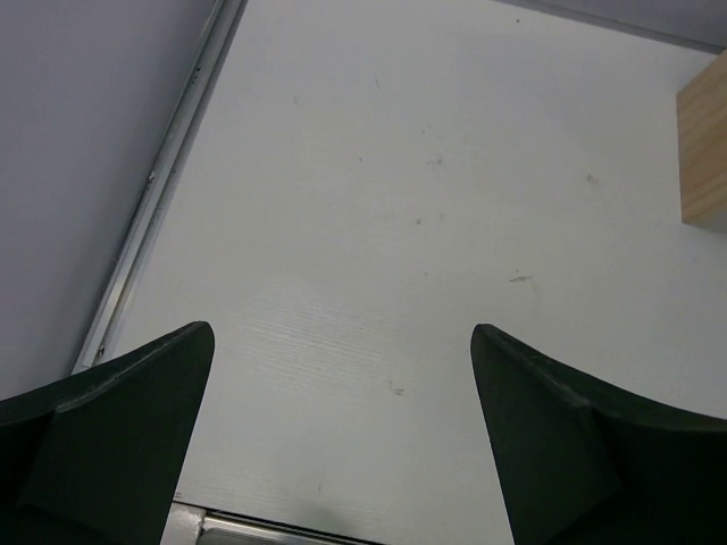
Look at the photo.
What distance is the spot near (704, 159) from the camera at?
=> From the lens, the spot near (704, 159) is about 52.8 cm away.
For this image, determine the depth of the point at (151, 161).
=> The point at (151, 161) has a depth from the camera of 54.0 cm.
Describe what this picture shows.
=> Two dark gripper fingers reach over a scuffed white surface with a metal strip along the left and part of a light wooden object at the right edge.
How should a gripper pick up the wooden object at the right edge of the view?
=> Grip opposite flat sides firmly.
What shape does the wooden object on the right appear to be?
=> It looks like a block with flat faces and straight edges.
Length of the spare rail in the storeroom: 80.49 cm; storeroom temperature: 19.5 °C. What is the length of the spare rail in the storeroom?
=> The spare rail is 80.49 cm long.
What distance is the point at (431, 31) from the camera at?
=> By my estimate, the point at (431, 31) is 60.3 cm from the camera.
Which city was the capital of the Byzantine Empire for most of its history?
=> Constantinople was its capital for most of its history.
